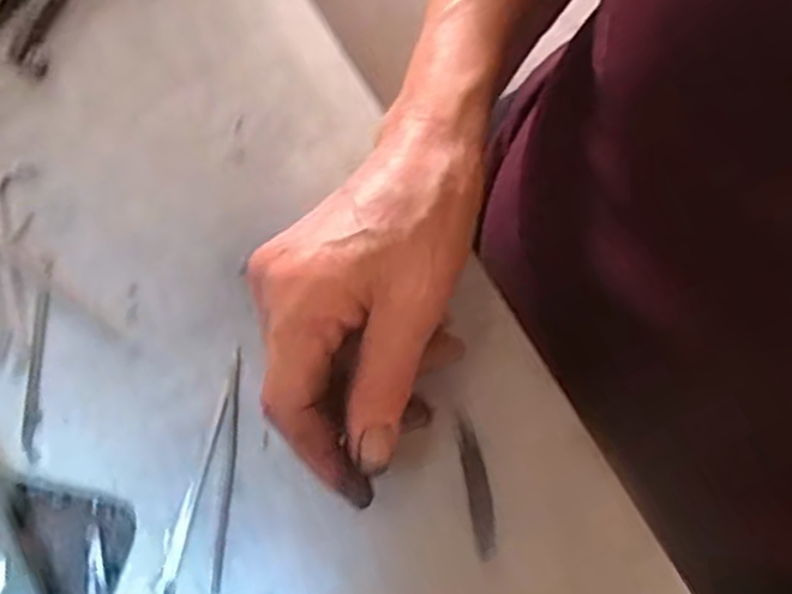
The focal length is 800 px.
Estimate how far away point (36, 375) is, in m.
0.331
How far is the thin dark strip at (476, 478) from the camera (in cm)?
31.5
